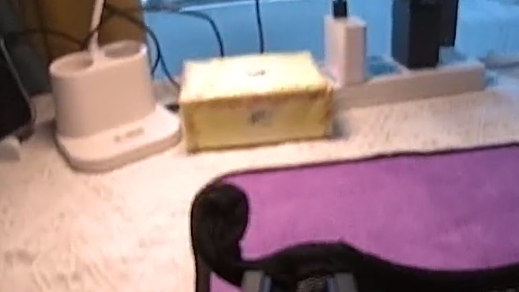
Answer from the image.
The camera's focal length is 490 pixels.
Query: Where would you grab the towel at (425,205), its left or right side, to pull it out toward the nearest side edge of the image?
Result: right
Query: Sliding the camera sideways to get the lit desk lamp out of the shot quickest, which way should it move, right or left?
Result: right
